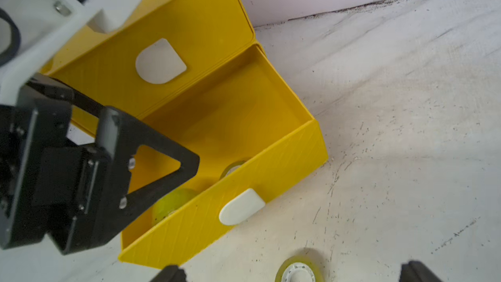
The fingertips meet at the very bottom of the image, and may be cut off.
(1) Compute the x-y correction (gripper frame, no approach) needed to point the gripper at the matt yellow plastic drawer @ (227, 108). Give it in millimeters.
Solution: left by 82, down by 46
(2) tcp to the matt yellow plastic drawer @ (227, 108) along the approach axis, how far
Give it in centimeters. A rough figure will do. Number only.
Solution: 25
